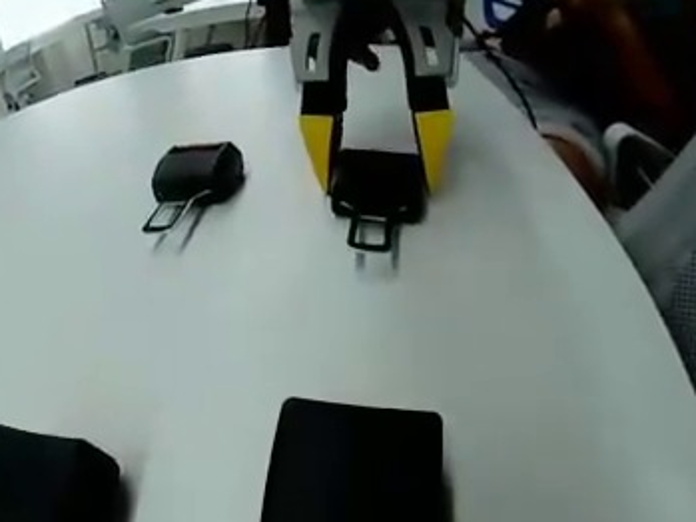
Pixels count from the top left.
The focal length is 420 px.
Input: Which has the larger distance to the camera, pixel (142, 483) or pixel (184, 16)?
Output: Pixel (184, 16) is further.
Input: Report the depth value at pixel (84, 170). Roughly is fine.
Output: It's 0.32 metres away.
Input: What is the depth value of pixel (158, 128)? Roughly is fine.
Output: It's roughly 0.37 metres from the lens.
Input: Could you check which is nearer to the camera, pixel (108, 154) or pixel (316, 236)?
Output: Pixel (316, 236), I think.
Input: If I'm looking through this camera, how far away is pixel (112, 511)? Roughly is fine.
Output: Roughly 0.11 metres from the viewpoint.
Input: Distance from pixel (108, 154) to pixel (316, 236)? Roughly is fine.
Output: About 0.25 metres, straight-line.
